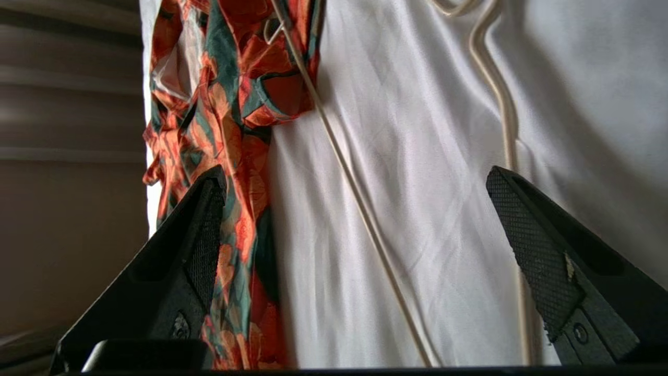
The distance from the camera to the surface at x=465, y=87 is 6 inches.
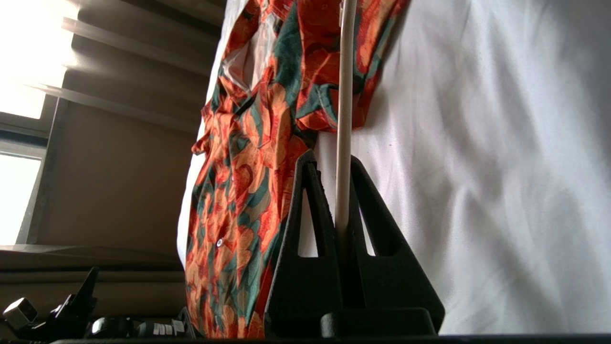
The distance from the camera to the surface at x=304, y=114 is 11 inches.
